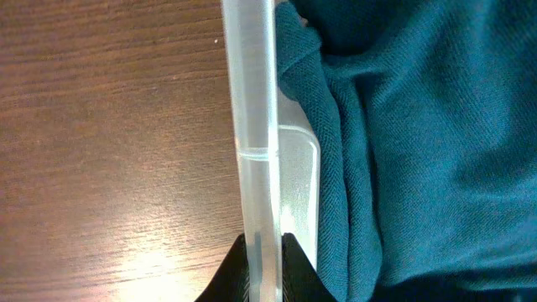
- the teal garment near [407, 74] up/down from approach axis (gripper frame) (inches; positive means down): -1.7
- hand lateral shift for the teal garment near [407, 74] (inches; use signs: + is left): -3.1
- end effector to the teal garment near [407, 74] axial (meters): 0.087
